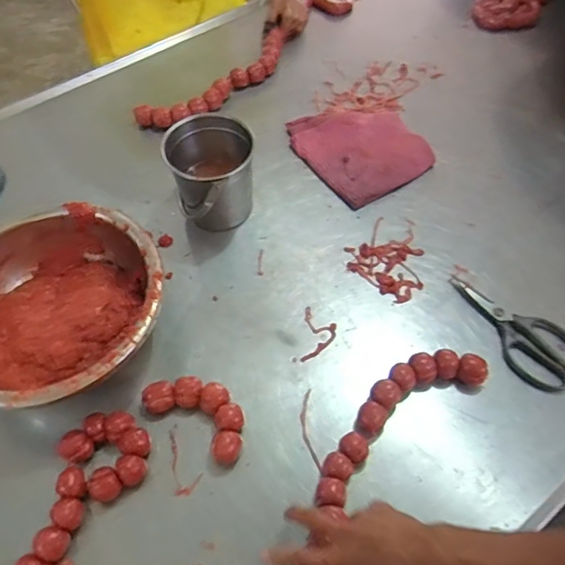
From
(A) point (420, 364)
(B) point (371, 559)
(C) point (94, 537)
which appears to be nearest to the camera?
(B) point (371, 559)

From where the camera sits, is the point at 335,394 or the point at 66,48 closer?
the point at 335,394

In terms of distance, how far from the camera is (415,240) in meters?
0.79

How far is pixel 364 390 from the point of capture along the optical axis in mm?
669

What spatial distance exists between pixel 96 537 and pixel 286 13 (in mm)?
893

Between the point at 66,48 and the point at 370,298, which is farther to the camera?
the point at 66,48

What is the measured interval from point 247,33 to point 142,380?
0.79 m

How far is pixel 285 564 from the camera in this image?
1.617ft

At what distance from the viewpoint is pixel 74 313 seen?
657 mm

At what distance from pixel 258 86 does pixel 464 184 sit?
16.00 inches

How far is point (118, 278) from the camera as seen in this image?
28.83 inches

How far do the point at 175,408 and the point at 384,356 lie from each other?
0.933ft

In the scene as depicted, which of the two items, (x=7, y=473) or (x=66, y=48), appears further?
(x=66, y=48)

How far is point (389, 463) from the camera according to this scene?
24.44 inches

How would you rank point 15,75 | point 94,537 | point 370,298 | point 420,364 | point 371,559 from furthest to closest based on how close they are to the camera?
1. point 15,75
2. point 370,298
3. point 420,364
4. point 94,537
5. point 371,559

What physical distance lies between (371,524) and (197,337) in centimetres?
33.6

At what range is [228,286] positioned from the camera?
741 millimetres

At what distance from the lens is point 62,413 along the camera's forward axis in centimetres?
66.2

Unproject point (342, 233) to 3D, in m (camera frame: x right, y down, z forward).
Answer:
(0.093, -0.077, 0.800)

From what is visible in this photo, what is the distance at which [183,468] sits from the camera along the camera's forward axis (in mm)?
617

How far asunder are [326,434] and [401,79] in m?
0.70

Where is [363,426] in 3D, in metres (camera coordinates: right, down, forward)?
(0.096, 0.171, 0.612)

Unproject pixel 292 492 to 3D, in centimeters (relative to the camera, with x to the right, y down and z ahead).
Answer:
(1.2, 24.5, 59.9)
